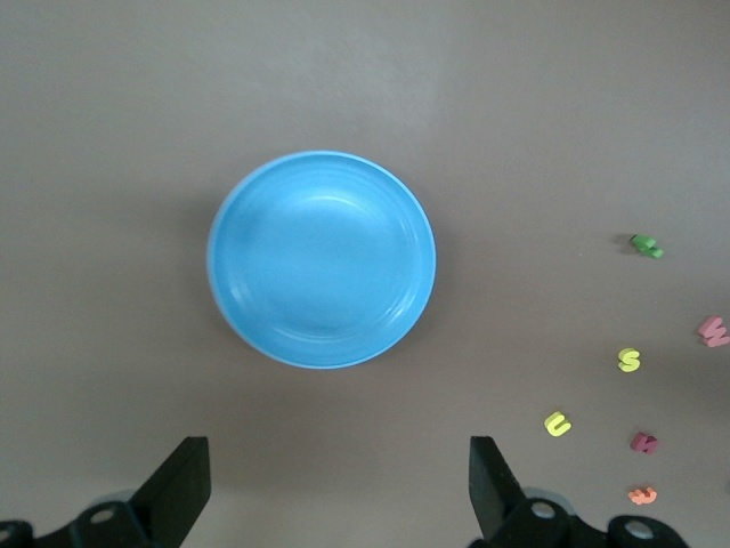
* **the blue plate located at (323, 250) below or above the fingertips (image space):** Above
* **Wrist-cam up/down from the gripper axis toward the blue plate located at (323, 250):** Up
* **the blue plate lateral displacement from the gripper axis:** 3.1 centimeters left
